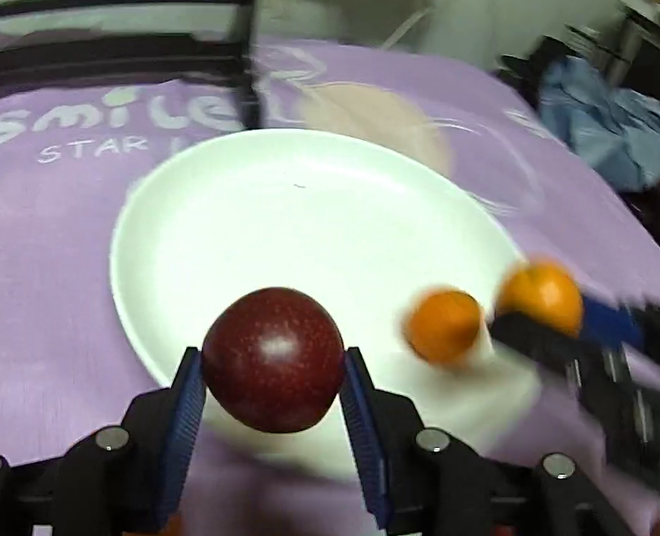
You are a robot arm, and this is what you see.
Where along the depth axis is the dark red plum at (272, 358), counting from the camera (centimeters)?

10.1 centimeters

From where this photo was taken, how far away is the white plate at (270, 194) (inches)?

11.8 inches

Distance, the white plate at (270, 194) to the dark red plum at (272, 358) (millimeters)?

214 millimeters

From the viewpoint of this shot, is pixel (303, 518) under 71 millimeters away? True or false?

False

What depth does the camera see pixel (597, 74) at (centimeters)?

103.9 centimeters

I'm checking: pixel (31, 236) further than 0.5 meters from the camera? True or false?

False

